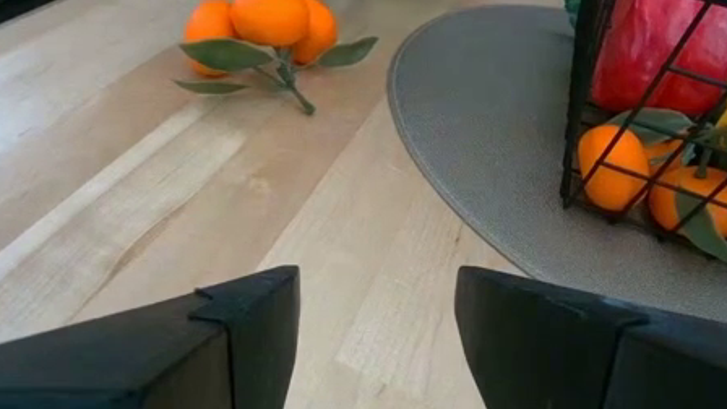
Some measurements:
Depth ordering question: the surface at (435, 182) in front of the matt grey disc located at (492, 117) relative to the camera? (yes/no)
Yes
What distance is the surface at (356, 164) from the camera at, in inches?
11.5 in
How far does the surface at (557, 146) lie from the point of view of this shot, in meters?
0.334 m
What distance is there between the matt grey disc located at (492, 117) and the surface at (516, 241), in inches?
4.2 in
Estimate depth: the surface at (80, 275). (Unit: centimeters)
20.9 cm
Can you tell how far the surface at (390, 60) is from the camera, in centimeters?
38.0 cm
